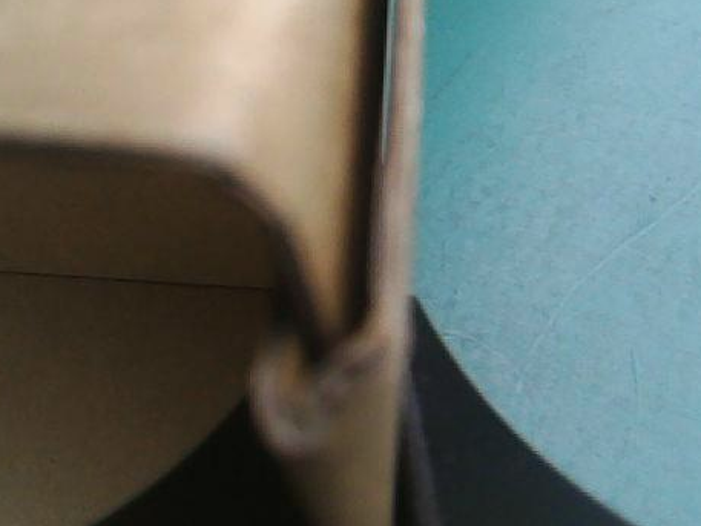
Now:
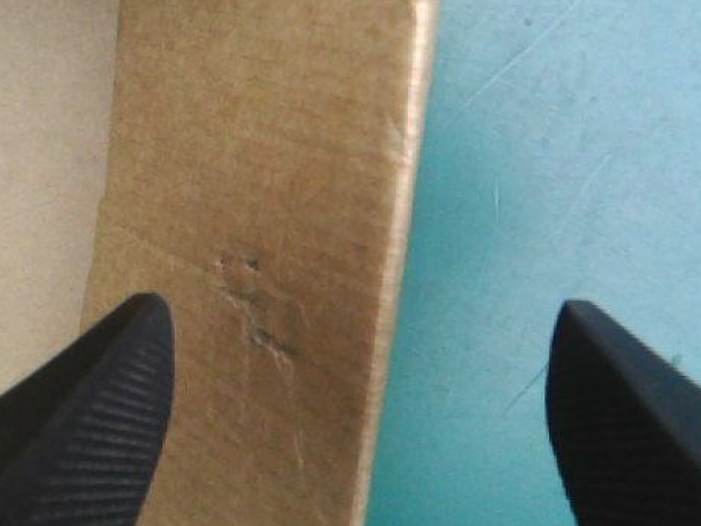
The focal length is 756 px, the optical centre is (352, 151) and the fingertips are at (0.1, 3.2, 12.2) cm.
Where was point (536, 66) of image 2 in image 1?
[665, 239]
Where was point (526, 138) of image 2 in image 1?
[663, 308]
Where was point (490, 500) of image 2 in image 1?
out of view
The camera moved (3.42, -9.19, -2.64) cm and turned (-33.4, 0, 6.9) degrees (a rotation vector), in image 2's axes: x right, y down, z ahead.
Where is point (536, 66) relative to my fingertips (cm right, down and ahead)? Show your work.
Match in image 1: (665, 239)
Lens distortion: small
With the camera's turn undone = (665, 239) rotated by (33.4, 0, -6.9) degrees = (685, -276)
Disparity in y = -276 - 66 = -342 px
Pixels from centre = -276 - 151 = -427 px
Depth = (focal length × move down - pixels from centre × move ahead) / disparity = (756 × (-9.19) - (-427) × (-2.64)) / (-342) = (-6947.64 - 1127.28) / (-342) = -8074.92 / (-342) = 23.6 cm
Right of the camera = (x - centre x) × depth / focal length = (536 - 352) × 23.6 / 756 = 5.7 cm
Down from the camera = (y - centre y) × depth / focal length = (66 - 151) × 23.6 / 756 = -2.7 cm
From the fingertips = (right, down, depth) - fingertips = (5.7, -2.7, 23.6) - (0.1, 3.2, 12.2) = (5.6, -5.9, 11.4) cm
If I closed now, would that point be between the fingertips? no
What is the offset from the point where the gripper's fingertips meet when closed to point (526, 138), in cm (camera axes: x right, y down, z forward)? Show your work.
Match in image 1: (663, 308)
Lens distortion: small
With the camera's turn undone = (663, 308) rotated by (33.4, 0, -6.9) degrees = (674, -192)
Disparity in y = -192 - 138 = -330 px
Pixels from centre = -192 - 151 = -343 px
Depth = (focal length × move down - pixels from centre × move ahead) / disparity = (756 × (-9.19) - (-343) × (-2.64)) / (-330) = (-6947.64 - 905.52) / (-330) = -7853.16 / (-330) = 23.8 cm
Right of the camera = (x - centre x) × depth / focal length = (526 - 352) × 23.8 / 756 = 5.5 cm
Down from the camera = (y - centre y) × depth / focal length = (138 - 151) × 23.8 / 756 = -0.4 cm
From the fingertips = (right, down, depth) - fingertips = (5.5, -0.4, 23.8) - (0.1, 3.2, 12.2) = (5.4, -3.6, 11.6) cm
If I closed now, would that point be between the fingertips? no
